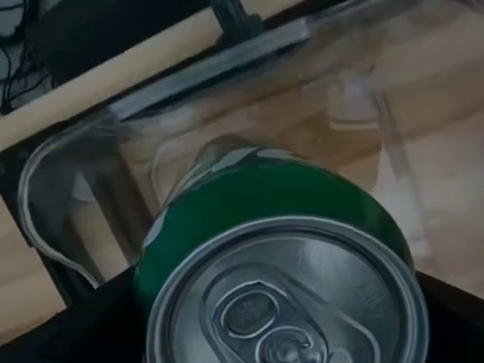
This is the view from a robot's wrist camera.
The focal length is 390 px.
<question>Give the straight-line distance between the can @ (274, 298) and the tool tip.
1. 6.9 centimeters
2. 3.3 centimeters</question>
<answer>2</answer>
